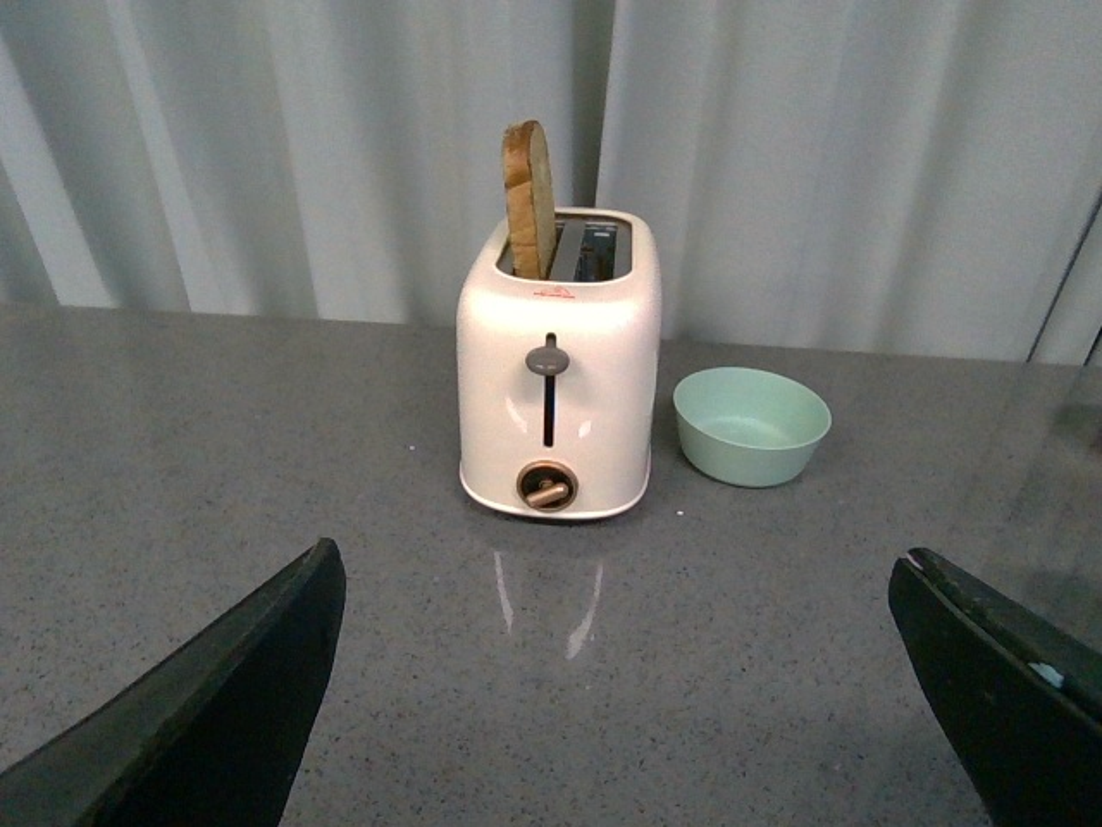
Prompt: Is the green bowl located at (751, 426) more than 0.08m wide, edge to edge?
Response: yes

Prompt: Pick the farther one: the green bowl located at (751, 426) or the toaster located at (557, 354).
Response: the green bowl

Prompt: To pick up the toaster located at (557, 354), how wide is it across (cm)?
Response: 12.1cm

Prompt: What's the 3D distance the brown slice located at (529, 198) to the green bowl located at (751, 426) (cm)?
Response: 28.1cm

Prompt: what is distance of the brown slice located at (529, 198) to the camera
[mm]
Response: 431mm

